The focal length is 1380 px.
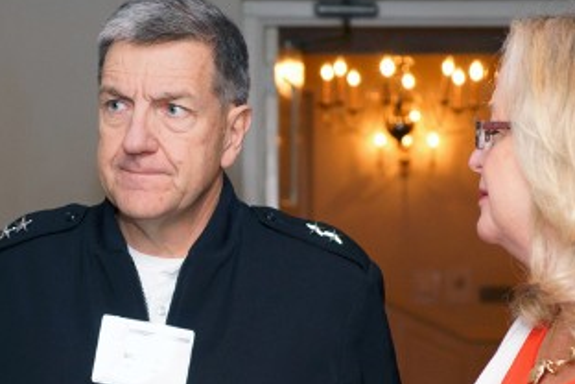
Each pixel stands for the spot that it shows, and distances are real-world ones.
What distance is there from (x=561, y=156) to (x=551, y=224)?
0.09 meters

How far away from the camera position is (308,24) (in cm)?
521

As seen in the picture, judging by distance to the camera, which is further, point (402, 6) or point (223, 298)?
point (402, 6)

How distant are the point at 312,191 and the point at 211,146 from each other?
8.97 m

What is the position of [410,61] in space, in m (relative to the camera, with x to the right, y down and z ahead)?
(0.94, -1.00, 10.79)

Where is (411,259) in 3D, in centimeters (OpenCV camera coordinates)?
(98, 53, 1099)

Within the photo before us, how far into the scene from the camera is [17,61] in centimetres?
524

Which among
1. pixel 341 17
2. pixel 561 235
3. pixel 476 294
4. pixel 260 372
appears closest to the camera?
pixel 561 235

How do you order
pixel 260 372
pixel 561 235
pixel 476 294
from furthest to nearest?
1. pixel 476 294
2. pixel 260 372
3. pixel 561 235

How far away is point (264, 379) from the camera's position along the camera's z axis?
7.55 feet

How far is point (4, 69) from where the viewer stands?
5.24 meters

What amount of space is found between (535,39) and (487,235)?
0.91 feet

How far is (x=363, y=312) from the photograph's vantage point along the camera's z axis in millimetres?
2404

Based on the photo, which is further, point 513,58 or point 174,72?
point 174,72

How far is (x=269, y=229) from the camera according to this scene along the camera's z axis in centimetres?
247

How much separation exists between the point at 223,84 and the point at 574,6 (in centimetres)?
69

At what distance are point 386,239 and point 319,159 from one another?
0.84 metres

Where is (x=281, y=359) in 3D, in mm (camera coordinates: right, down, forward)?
(-11, 281, 2324)

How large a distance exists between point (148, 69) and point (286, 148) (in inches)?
168

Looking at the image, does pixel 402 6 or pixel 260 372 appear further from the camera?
pixel 402 6

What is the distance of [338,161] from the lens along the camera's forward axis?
1119 centimetres

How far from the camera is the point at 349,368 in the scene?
235 cm

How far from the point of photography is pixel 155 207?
2281 millimetres
